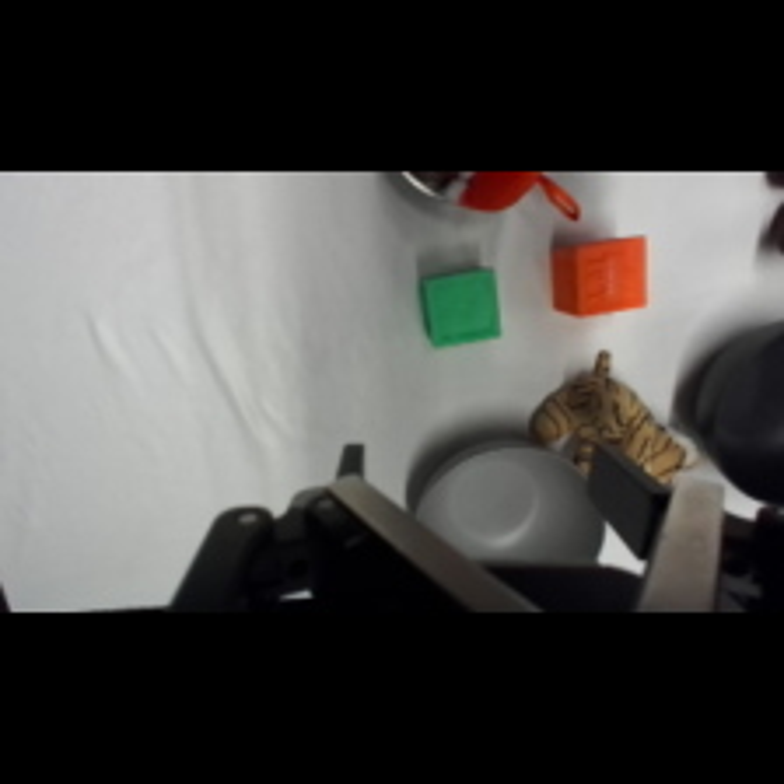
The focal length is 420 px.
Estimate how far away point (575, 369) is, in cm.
40.3
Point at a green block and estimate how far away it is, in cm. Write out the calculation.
Pixel: (463, 309)
Endpoints: (424, 315), (497, 302)
Apparent span = sqrt((497 - 424)^2 + (315 - 302)^2) = 74 px
Real span: about 5.8 cm
Depth = focal length * real span / apparent span = 420 * 5.8 / 74 = 32.9 cm
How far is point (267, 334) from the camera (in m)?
0.387
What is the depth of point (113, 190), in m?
0.352
